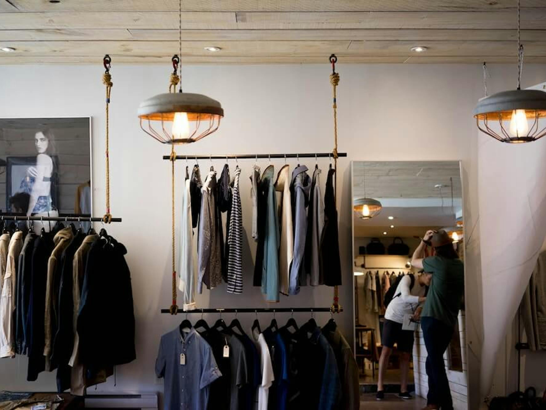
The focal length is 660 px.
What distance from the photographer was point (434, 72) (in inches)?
185

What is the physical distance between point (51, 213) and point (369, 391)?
2500mm

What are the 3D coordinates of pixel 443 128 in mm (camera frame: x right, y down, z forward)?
(1204, -541, 4671)

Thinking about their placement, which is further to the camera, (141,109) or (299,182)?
(299,182)

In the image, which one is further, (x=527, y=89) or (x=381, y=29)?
(x=381, y=29)

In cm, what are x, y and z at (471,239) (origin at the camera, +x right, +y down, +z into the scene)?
(138, 24, 460)

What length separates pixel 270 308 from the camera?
4.52 m

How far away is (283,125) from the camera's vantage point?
15.2 feet

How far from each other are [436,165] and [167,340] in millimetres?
2181

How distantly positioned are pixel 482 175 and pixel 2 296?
10.7 ft

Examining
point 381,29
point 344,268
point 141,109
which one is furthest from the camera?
point 344,268

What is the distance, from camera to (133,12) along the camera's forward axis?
3.56m

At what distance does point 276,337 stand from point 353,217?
3.18 feet

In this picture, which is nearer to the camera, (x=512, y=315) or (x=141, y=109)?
(x=141, y=109)

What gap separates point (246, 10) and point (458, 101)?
1879mm

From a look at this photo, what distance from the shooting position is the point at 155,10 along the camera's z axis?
11.6 ft

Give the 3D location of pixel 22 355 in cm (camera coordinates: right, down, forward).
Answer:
(-172, 103, 449)

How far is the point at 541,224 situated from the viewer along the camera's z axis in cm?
424

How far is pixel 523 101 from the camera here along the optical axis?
2.86 m

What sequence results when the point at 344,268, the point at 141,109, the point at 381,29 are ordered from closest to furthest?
1. the point at 141,109
2. the point at 381,29
3. the point at 344,268

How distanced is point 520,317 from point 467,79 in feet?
5.60

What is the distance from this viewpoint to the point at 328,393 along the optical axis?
400 centimetres

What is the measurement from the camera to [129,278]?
4342 mm
